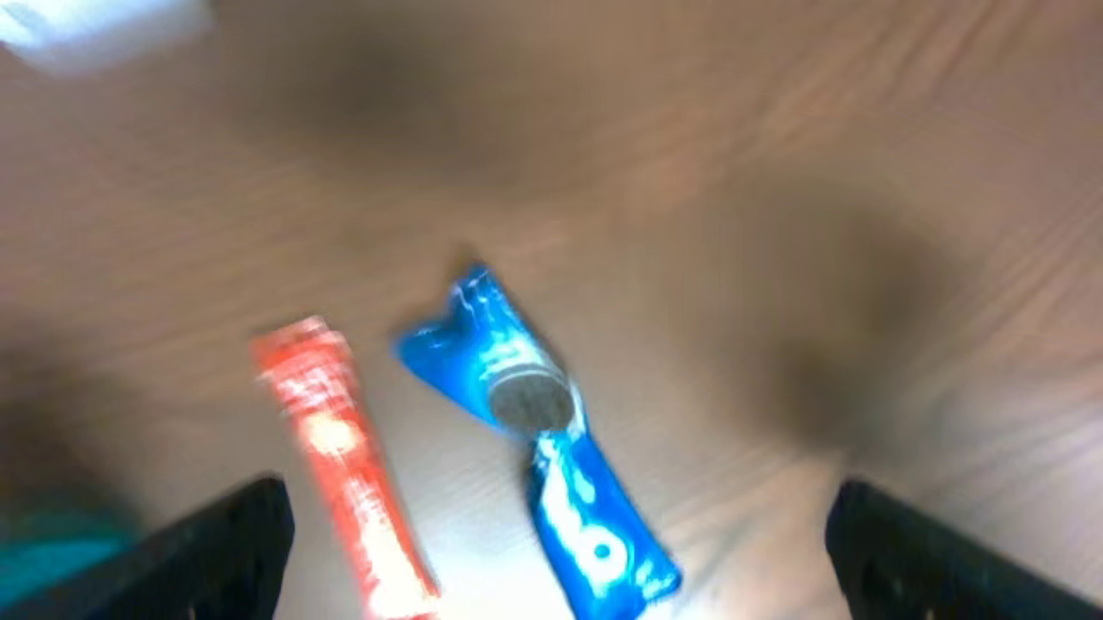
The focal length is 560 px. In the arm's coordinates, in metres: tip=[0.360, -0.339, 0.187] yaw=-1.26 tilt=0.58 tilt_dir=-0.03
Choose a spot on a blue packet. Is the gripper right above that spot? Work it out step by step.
Blue packet: pixel (473, 352)
Where the gripper would land: (473, 413)
Offset right in the image ≈ -0.001 m
Offset up in the image ≈ 0.029 m
Image right, in the arm's axes = (cos(yaw), sin(yaw)) = (cos(-1.26), sin(-1.26)) = (0.306, -0.952)
Image up, in the arm's axes = (-sin(yaw), cos(yaw)) = (0.952, 0.306)
Move = offset right * image right + offset up * image up = -0.001 * (0.306, -0.952) + 0.029 * (0.952, 0.306) = (0.027, 0.010) m
New position = tip + move = (0.360, -0.339) + (0.027, 0.010) = (0.387, -0.329) m
Distance to move = sqrt(0.027^2 + 0.010^2) = 0.029 m
Lined up (within 0.02 m)? 0.029 >= 0.02, so no
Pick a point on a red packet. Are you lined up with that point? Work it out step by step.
Red packet: pixel (304, 355)
Where the gripper would land: (473, 413)
Offset right in the image ≈ -0.081 m
Offset up in the image ≈ 0.027 m
Image right, in the arm's axes = (cos(yaw), sin(yaw)) = (cos(-1.26), sin(-1.26)) = (0.306, -0.952)
Image up, in the arm's axes = (-sin(yaw), cos(yaw)) = (0.952, 0.306)
Move = offset right * image right + offset up * image up = -0.081 * (0.306, -0.952) + 0.027 * (0.952, 0.306) = (0.001, 0.085) m
New position = tip + move = (0.360, -0.339) + (0.001, 0.085) = (0.361, -0.254) m
Distance to move = sqrt(0.001^2 + 0.085^2) = 0.085 m
Lined up (within 0.02 m)? 0.085 >= 0.02, so no
